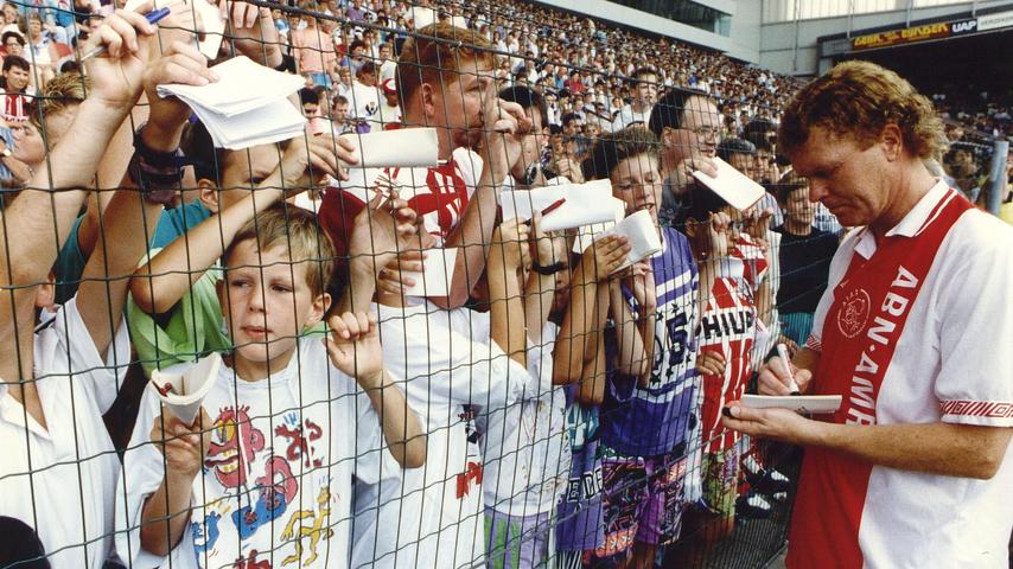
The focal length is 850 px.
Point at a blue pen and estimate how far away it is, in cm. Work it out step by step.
Position in the image: (148, 17)
Edge pixels: (81, 59), (169, 8)
Size in the image = sqrt((169 - 81)^2 + (59 - 8)^2) = 102 px
True size ≈ 13.3 cm
Depth = focal length * true size / size in the image = 850 * 13.3 / 102 = 110.8 cm
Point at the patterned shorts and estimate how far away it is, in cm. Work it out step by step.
Position in the image: (641, 500)
Edge pixels: (617, 562), (679, 446)
Size in the image = sqrt((679 - 617)^2 + (562 - 446)^2) = 132 px
True size ≈ 29.1 cm
Depth = focal length * true size / size in the image = 850 * 29.1 / 132 = 187.4 cm
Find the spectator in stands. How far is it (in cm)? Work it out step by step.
Position in the image: (456, 142)
Edge pixels: (434, 301), (465, 31)
Size in the image = sqrt((465 - 434)^2 + (301 - 31)^2) = 272 px
True size ≈ 52.1 cm
Depth = focal length * true size / size in the image = 850 * 52.1 / 272 = 162.8 cm
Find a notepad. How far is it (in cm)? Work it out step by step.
Position in the image: (244, 104)
Edge pixels: (158, 93), (301, 113)
Size in the image = sqrt((301 - 158)^2 + (113 - 93)^2) = 144 px
True size ≈ 18.6 cm
Depth = focal length * true size / size in the image = 850 * 18.6 / 144 = 109.8 cm
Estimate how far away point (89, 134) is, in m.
1.080
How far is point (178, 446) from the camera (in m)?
1.138
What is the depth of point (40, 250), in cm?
108.6
